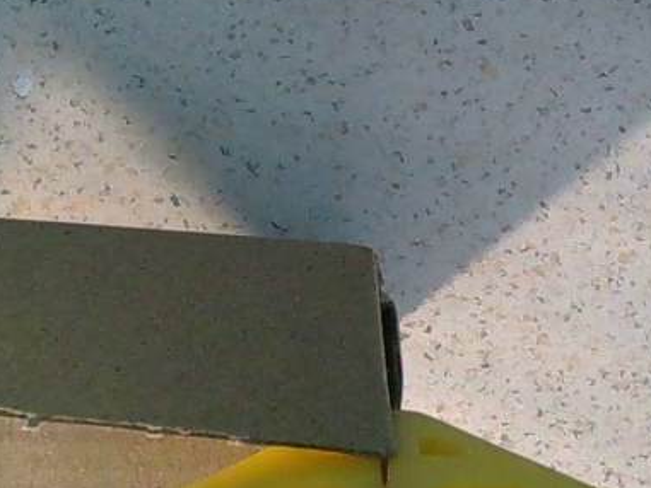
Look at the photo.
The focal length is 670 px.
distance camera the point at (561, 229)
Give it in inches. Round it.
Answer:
Around 9 in.
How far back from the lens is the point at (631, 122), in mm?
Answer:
Around 222 mm.
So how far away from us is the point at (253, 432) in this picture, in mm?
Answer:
Around 79 mm.
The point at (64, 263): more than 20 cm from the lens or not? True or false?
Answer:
False.
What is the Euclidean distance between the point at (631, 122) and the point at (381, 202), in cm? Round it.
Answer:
Around 9 cm.
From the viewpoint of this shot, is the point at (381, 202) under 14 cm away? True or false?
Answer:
False.
